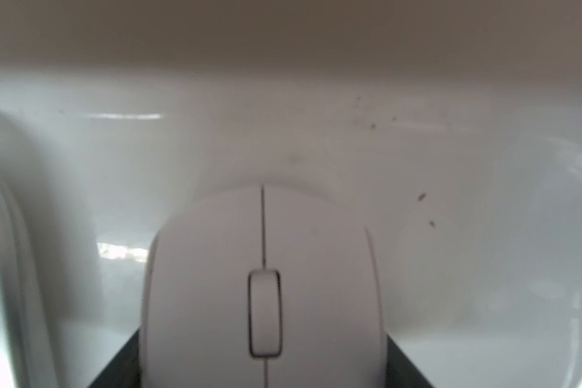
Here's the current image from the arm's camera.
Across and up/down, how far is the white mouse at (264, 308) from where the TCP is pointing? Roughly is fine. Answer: Right: 0 inches / up: 1 inch
